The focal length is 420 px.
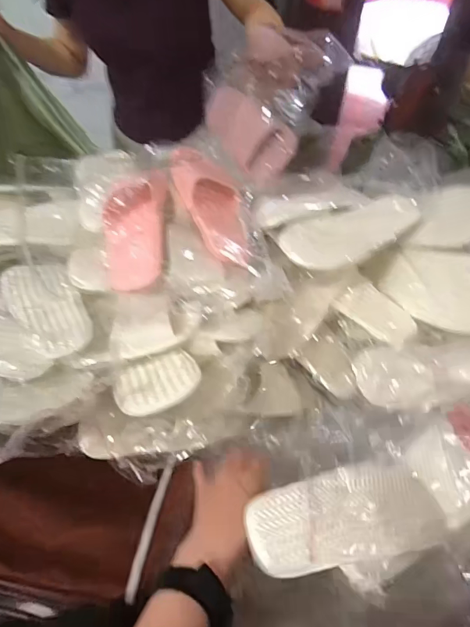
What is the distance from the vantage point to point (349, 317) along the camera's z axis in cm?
67.2

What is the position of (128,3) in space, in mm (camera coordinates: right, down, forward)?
(-225, -654, 884)

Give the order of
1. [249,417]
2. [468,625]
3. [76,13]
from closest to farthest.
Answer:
[468,625]
[249,417]
[76,13]

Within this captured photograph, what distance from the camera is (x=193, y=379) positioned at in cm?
46.9

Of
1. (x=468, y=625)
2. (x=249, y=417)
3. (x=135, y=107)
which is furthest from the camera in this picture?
(x=135, y=107)

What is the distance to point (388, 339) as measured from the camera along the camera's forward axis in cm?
64.2

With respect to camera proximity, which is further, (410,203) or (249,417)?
(410,203)

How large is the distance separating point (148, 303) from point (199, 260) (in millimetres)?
122

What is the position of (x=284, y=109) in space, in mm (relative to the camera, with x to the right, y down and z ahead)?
(77, -320, 658)

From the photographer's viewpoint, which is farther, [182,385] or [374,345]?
[374,345]

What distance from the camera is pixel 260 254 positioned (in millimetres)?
615

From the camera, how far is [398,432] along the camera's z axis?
1.838ft

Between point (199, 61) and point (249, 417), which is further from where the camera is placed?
point (199, 61)

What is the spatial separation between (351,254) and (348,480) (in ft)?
1.185

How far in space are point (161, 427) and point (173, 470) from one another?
0.189ft

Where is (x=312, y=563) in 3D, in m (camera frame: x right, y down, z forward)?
(0.072, 0.233, 0.391)

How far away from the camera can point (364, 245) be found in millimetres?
686

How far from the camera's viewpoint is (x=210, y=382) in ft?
1.921

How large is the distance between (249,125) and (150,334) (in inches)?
15.63

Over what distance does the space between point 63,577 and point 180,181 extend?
0.542 m

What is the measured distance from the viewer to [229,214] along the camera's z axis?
66.6 centimetres

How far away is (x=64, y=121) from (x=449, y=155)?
7.116ft

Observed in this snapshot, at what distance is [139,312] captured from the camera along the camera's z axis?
54.0cm
